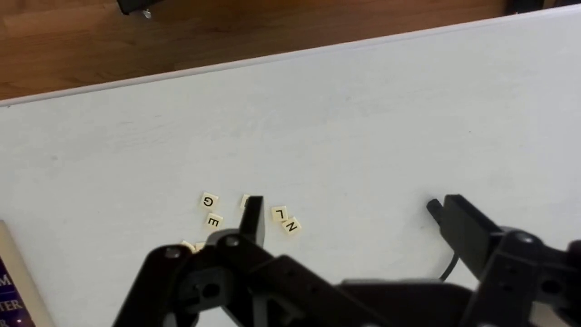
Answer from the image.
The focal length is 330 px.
The distance between the lens and point (246,182) is 40 centimeters.
The nearer to the camera, of point (276,184) and point (326,311), is point (326,311).
The segment joining point (235,225) and point (337,190) has a length of 13 centimeters.
The distance between the lens and point (235,225) is 41 centimeters.
Point (369,59) sits 35 centimeters from the camera.
The distance between the lens and point (11,172) is 40 centimeters.
Point (337,190) appears at a camera distance of 40 centimeters.
Measured point to point, point (276,184) and point (11,172) are 31 centimeters apart.
